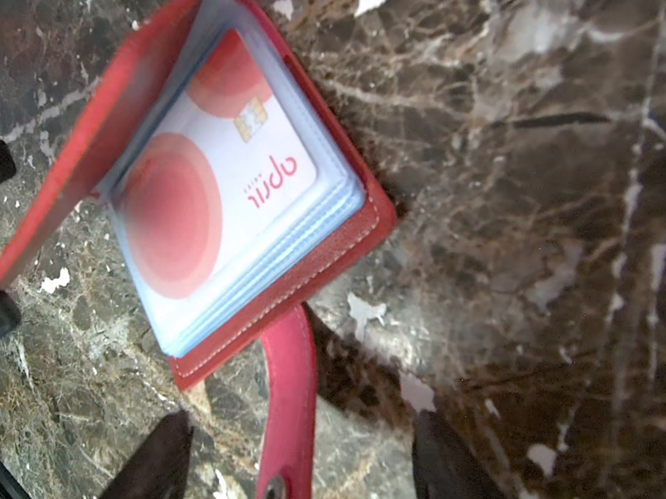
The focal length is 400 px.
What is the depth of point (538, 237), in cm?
8.9
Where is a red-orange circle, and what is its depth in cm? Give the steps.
Location: (172, 201)
Edges: (159, 135), (187, 295)
Apparent size = sqrt((187 - 159)^2 + (295 - 135)^2) = 162 px
Physical size ≈ 5.0 cm
Distance = focal length * physical size / apparent size = 400 * 5.0 / 162 = 12.3 cm
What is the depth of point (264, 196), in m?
0.11
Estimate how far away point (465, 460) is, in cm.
7.5
